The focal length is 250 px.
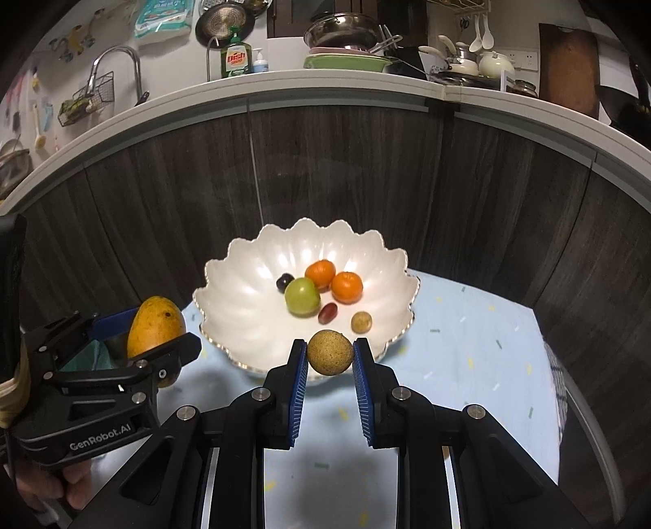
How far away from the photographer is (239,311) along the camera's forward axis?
33.3cm

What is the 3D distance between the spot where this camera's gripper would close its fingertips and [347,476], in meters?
0.162

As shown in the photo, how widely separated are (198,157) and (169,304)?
0.388 meters

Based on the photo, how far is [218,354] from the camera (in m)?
0.291

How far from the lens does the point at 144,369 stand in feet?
0.302

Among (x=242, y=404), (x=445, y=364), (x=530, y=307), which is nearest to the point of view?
(x=242, y=404)

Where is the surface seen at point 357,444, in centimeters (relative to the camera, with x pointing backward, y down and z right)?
(-21.2, 16.4, 2.9)

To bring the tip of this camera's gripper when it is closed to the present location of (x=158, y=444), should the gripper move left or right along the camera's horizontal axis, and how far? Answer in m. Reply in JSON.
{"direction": "left", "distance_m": 0.050}

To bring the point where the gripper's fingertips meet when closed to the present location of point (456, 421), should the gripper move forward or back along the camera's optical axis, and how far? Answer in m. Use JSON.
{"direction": "back", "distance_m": 0.063}

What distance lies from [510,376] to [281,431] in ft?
1.048

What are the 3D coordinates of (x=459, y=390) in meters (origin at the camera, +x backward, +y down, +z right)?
(-0.246, 0.129, 0.155)

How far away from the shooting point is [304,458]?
201mm

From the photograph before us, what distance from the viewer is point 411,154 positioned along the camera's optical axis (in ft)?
1.688

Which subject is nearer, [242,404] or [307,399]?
[242,404]

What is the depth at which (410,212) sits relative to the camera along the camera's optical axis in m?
0.621

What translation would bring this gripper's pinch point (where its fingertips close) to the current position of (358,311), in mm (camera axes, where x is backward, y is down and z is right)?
(-184, 2, 37)

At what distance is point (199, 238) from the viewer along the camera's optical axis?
1.666ft

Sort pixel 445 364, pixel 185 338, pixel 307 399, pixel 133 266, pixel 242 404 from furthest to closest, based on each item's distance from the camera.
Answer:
pixel 133 266
pixel 445 364
pixel 307 399
pixel 185 338
pixel 242 404

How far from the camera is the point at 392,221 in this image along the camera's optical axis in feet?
2.043

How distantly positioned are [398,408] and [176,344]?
12.1cm

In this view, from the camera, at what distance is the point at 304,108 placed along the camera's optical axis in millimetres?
399

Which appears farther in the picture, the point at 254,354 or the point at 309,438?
the point at 254,354

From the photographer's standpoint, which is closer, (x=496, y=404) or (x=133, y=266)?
(x=496, y=404)

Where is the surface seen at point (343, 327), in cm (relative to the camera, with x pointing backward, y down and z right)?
(-32.1, 6.1, 1.9)

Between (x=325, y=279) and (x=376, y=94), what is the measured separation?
1.318ft

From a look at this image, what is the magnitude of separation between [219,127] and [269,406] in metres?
0.485

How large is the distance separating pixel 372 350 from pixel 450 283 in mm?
217
